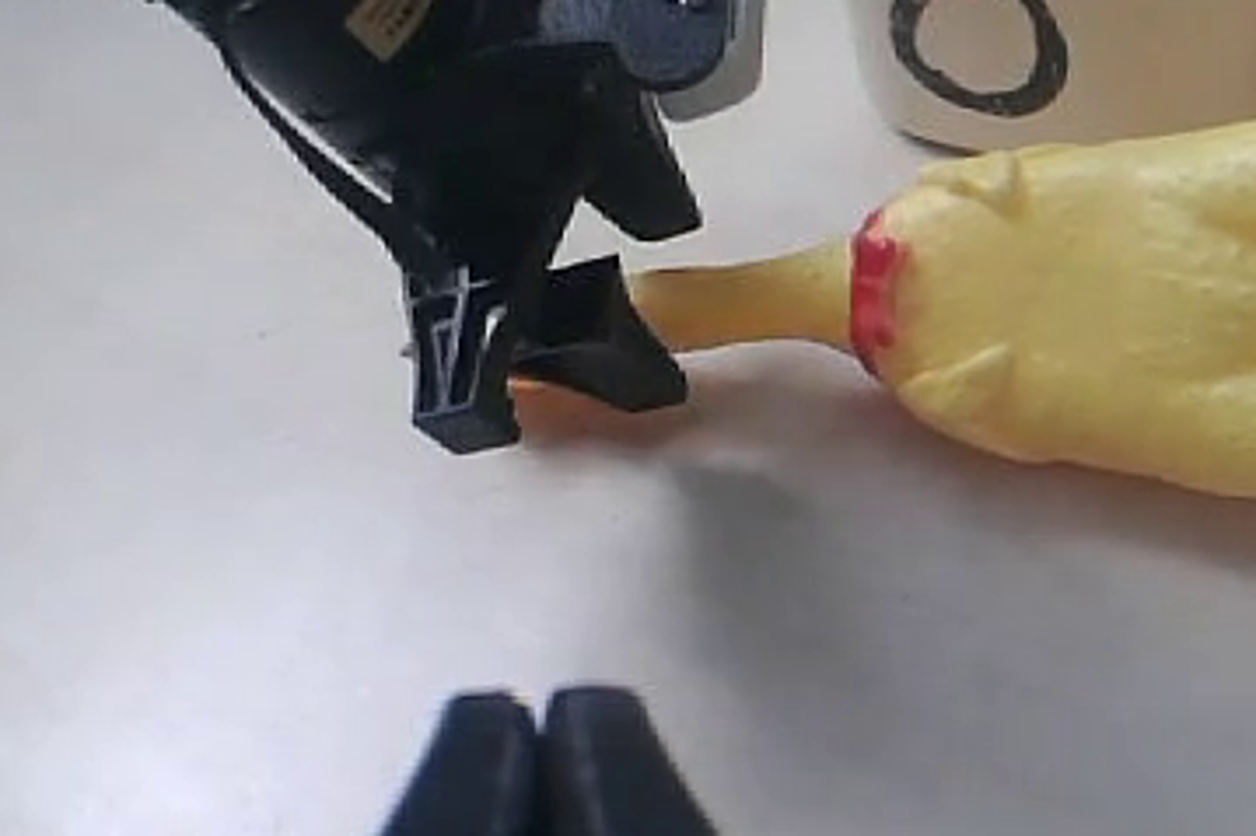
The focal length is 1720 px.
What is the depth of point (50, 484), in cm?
58.4
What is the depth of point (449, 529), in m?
0.51
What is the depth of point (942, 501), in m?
0.47
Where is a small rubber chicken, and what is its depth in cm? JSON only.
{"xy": [1163, 306], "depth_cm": 42.2}
